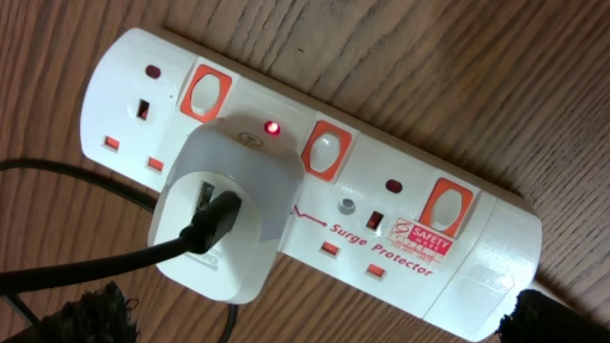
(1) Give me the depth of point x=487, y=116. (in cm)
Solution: 15.8
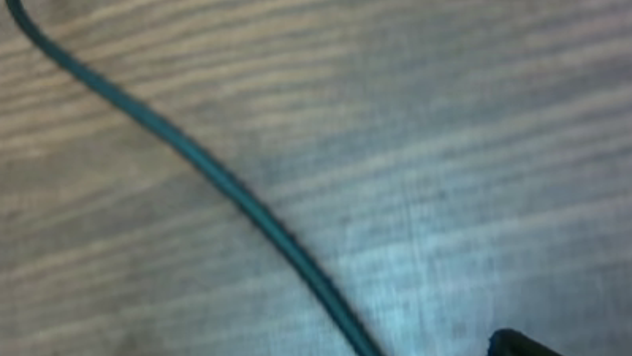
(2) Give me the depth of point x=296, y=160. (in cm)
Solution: 13.5
